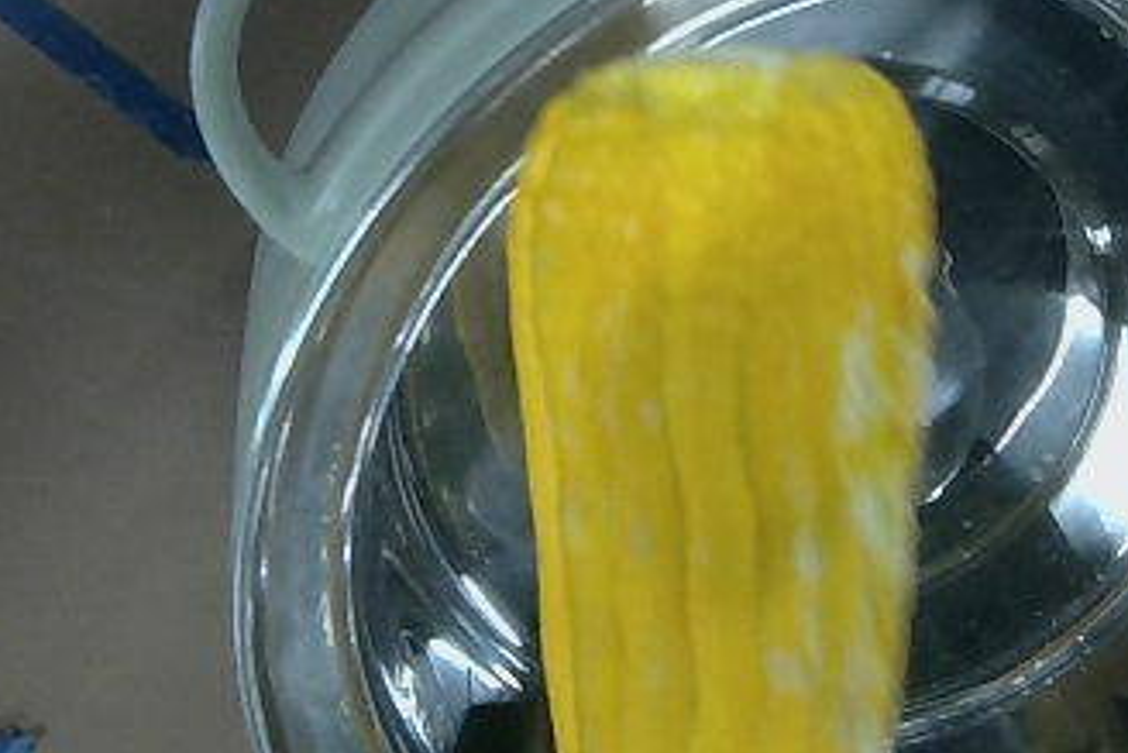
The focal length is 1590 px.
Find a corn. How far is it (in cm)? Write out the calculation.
Position in the image: (727, 214)
Edge pixels: (538, 543), (913, 543)
Apparent span = 913 - 538 = 375 px
Physical span ≈ 5.3 cm
Depth = focal length * physical span / apparent span = 1590 * 5.3 / 375 = 22.5 cm
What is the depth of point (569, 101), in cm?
22.2
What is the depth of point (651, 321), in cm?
21.1
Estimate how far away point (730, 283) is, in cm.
21.2
